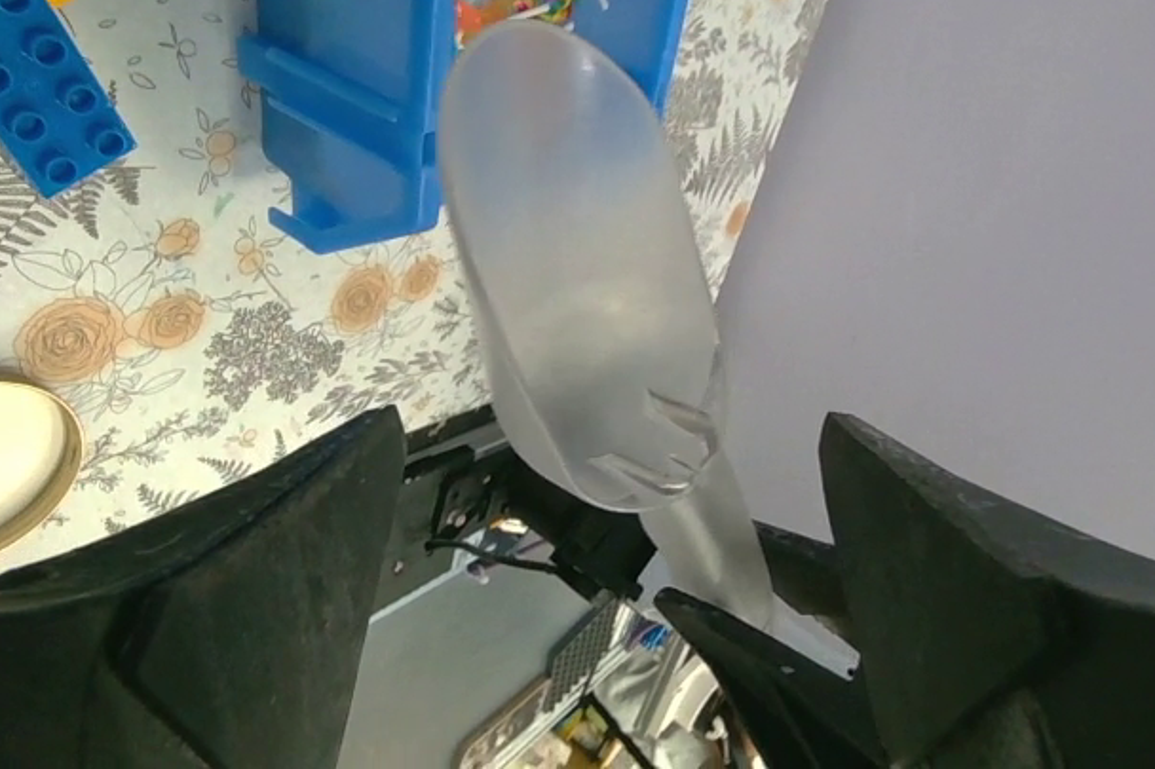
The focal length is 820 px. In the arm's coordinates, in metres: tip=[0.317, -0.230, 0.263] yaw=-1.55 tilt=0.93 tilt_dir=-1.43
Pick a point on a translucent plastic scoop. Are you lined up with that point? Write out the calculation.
Translucent plastic scoop: pixel (597, 323)
Where the gripper would land if lowered straight down: (60, 96)
Error right in the picture ~ 0.025 m
Error up in the picture ~ -0.007 m
Picture right, in the arm's axes = (cos(yaw), sin(yaw)) = (cos(-1.55), sin(-1.55)) = (0.021, -1.000)
Picture up, in the arm's axes = (-sin(yaw), cos(yaw)) = (1.000, 0.021)
Move = error right * picture right + error up * picture up = 0.025 * (0.021, -1.000) + (-0.007) * (1.000, 0.021) = (-0.006, -0.025) m
Target = tip + move = (0.317, -0.230) + (-0.006, -0.025) = (0.311, -0.255) m
Length of the move = sqrt((-0.006)**2 + (-0.025)**2) = 0.026 m
Lined up (within 0.02 m)? 0.026 >= 0.02, so no
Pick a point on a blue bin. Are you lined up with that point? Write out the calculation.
Blue bin: pixel (346, 56)
Where the gripper would land if lowered straight down: (60, 96)
Error right in the picture ~ 0.088 m
Error up in the picture ~ -0.019 m, after correcting for the viewing angle (in raw pixels, the point is above the landing spot)
Picture right, in the arm's axes = (cos(yaw), sin(yaw)) = (cos(-1.55), sin(-1.55)) = (0.021, -1.000)
Picture up, in the arm's axes = (-sin(yaw), cos(yaw)) = (1.000, 0.021)
Move = error right * picture right + error up * picture up = 0.088 * (0.021, -1.000) + (-0.019) * (1.000, 0.021) = (-0.017, -0.088) m
Target = tip + move = (0.317, -0.230) + (-0.017, -0.088) = (0.300, -0.318) m
Length of the move = sqrt((-0.017)**2 + (-0.088)**2) = 0.090 m
Lined up (within 0.02 m)? 0.090 >= 0.02, so no
